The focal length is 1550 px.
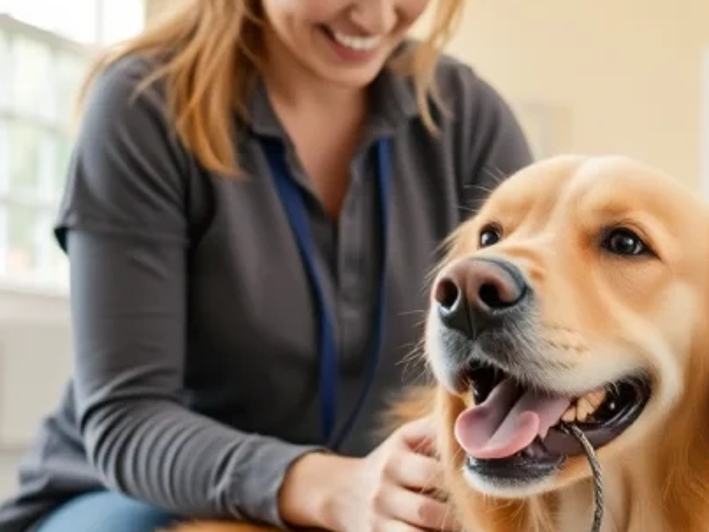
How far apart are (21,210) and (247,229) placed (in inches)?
195

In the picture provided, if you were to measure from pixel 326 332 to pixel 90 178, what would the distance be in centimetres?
34

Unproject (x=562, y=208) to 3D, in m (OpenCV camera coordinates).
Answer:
(0.19, -0.05, 1.45)

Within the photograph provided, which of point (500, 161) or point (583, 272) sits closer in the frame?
point (583, 272)

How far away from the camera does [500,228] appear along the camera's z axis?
151 cm

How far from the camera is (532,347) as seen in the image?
1300 mm

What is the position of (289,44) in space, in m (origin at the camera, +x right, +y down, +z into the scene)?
(-0.08, -0.28, 2.00)

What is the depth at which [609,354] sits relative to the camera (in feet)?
4.40

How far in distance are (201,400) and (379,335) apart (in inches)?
9.4

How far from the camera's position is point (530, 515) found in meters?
1.40

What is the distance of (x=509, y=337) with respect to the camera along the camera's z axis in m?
1.30

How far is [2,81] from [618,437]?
18.2 ft

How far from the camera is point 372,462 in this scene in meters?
1.51

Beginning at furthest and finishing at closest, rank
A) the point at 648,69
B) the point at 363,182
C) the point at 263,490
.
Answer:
the point at 648,69 > the point at 363,182 > the point at 263,490

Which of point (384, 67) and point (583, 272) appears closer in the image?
point (583, 272)

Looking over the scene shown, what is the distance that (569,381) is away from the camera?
1316mm

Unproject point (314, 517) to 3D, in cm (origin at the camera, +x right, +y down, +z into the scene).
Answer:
(-4, 25, 156)

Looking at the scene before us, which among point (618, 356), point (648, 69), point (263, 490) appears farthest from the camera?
point (648, 69)

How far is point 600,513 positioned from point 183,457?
1.75 ft

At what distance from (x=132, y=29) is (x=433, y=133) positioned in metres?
5.60

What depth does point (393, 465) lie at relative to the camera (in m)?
1.47

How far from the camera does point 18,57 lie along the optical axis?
669 centimetres

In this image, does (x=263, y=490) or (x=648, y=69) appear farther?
(x=648, y=69)
